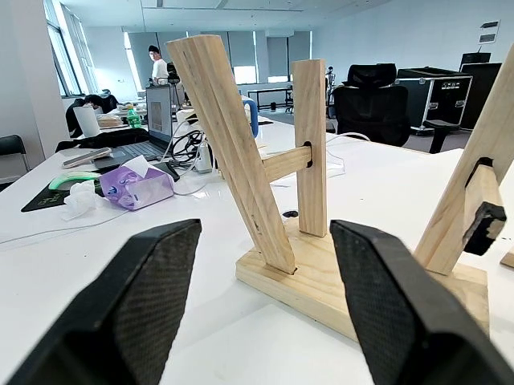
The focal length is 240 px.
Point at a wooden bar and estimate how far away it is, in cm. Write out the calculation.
Location: (307, 71)
Endpoints: (308, 60), (311, 233)
Span in pixels = sqrt((311 - 308)^2 + (233 - 60)^2) = 173 px
Real span ≈ 20.7 cm
Depth = focal length * real span / span in pixels = 240 * 20.7 / 173 = 28.7 cm
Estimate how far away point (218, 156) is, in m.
0.217
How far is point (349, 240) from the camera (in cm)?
8.1
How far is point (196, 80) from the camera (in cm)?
17.8
